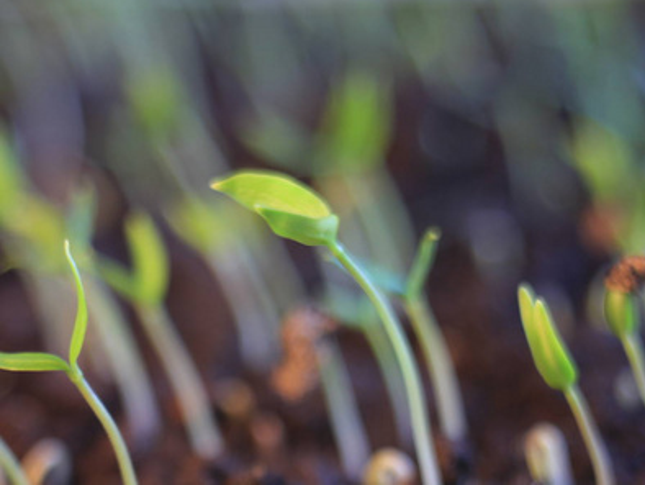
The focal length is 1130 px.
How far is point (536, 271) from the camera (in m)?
0.196
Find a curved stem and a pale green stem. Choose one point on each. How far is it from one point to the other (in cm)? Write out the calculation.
Curved stem: pixel (182, 380), depth: about 16.1 cm
Pale green stem: pixel (380, 356), depth: about 15.9 cm
Offset in the image plane: about 2.8 cm
Depth offset = 16.1 - 15.9 = 0.2 cm
Distance = sqrt(offset in the image plane^2 + depth offset^2) = sqrt(2.8^2 + 0.2^2) = 2.8 cm
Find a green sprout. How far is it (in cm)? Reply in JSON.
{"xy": [161, 326], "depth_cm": 16.0}
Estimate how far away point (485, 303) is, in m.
0.187
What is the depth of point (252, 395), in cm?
17.2
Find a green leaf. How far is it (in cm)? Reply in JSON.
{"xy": [284, 205], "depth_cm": 12.1}
